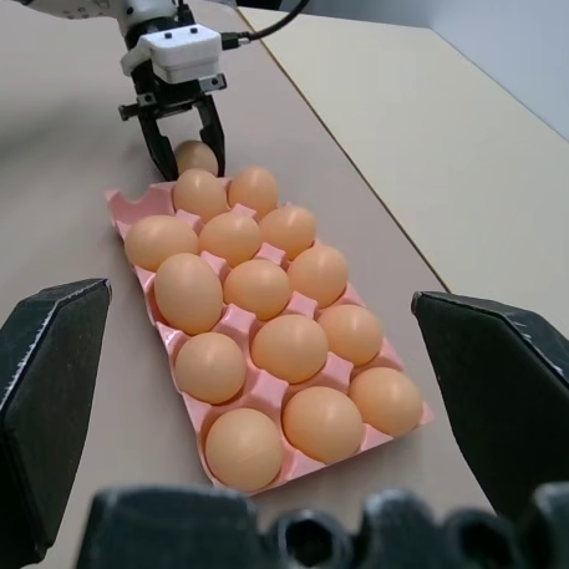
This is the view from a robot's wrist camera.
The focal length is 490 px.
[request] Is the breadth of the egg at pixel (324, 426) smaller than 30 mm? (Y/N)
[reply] N
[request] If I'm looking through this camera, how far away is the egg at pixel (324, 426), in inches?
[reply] 10 in
